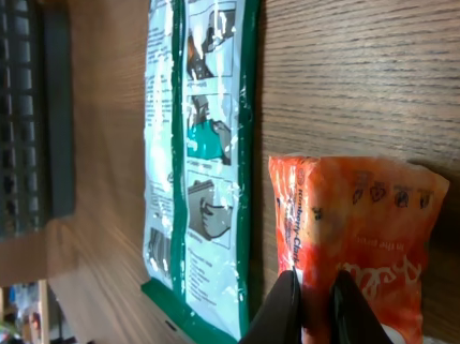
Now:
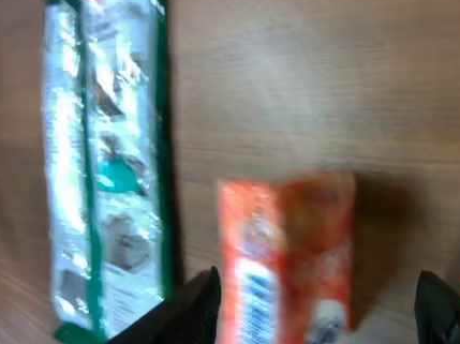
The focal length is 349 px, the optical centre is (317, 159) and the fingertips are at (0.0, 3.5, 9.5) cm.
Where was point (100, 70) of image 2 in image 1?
[196, 31]
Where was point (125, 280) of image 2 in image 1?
[204, 247]
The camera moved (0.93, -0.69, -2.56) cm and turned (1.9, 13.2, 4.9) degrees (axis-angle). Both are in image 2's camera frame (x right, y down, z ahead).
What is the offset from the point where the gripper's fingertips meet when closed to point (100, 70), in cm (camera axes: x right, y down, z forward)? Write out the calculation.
Match in image 1: (196, 31)
Lens distortion: small
With the camera's turn undone = (196, 31) rotated by (-1.9, -13.2, -4.9) degrees = (87, 45)
Parallax in y = 45 - 70 = -25 px
Pixels from centre = 45 - 159 = -114 px
Depth = (focal length * move down - pixels from centre * move ahead) / parallax = (349 * (-0.69) - (-114) * (-2.56)) / (-25) = (-240.81 - 291.84) / (-25) = -532.65 / (-25) = 21.3 cm
Right of the camera ≈ -13.4 cm
Down from the camera ≈ -5.5 cm
From the fingertips = (right, down, depth) - fingertips = (-13.4, -5.5, 21.3) - (0.0, 3.5, 9.5) = (-13.4, -9.0, 11.8) cm
If I closed now, would that point be between the fingertips? no
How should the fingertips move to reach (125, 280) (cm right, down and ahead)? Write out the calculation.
Match in image 1: (204, 247)
Lens distortion: small, but there's too little parallax to triangulate reliably
Depth by eye ≈ 21.4 cm
Right of the camera ≈ -11.9 cm
Down from the camera ≈ 7.5 cm
From the fingertips = (right, down, depth) - fingertips = (-11.9, 7.5, 21.4) - (0.0, 3.5, 9.5) = (-11.9, 4.0, 11.9) cm
If I closed now, would that point be between the fingertips? no
